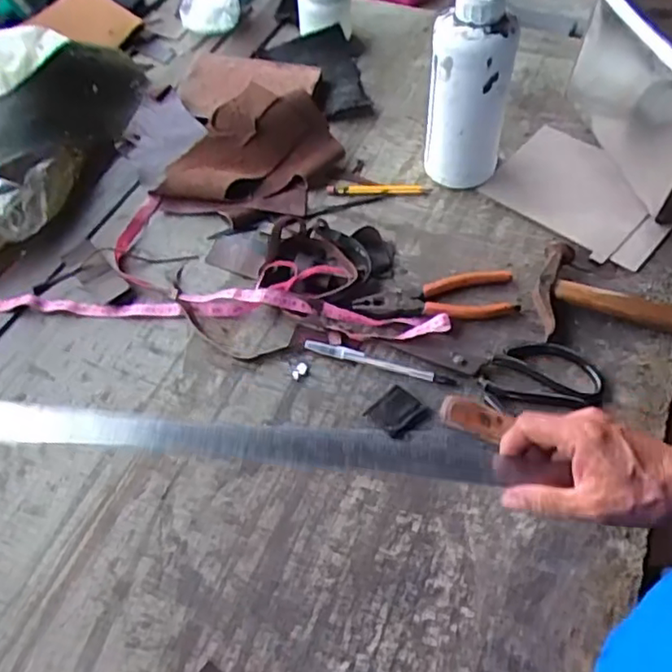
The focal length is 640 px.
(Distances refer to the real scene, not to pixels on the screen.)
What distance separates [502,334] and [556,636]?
287 millimetres

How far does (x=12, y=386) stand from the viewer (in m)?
0.649

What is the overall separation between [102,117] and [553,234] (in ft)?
1.973

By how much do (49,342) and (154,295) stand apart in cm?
12.0

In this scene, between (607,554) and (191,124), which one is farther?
(191,124)

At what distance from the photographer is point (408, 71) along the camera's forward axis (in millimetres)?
937

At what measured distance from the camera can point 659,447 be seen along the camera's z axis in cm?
43.4

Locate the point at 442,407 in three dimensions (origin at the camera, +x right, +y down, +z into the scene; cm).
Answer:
(10.1, 6.7, 60.4)

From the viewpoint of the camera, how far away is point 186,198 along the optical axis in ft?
2.582

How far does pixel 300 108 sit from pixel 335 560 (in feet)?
1.791

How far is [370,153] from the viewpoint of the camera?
83.7 centimetres

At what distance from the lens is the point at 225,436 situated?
1.519ft

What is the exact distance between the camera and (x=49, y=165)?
76.3cm

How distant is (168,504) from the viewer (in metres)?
0.568

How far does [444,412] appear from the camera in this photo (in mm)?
598

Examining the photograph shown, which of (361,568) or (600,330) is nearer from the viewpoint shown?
(361,568)

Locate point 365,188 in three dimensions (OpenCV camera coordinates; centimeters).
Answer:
(3.7, -18.2, 78.9)

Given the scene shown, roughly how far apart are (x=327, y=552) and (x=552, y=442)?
0.210 meters

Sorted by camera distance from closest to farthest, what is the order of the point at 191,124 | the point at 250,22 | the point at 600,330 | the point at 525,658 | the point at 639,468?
the point at 639,468 < the point at 525,658 < the point at 600,330 < the point at 191,124 < the point at 250,22

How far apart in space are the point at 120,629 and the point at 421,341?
371 millimetres

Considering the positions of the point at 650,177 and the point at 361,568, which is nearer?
the point at 361,568

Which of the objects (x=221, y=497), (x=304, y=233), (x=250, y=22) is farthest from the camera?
(x=250, y=22)

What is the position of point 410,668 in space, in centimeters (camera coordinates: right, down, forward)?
(5.6, 25.0, 48.1)
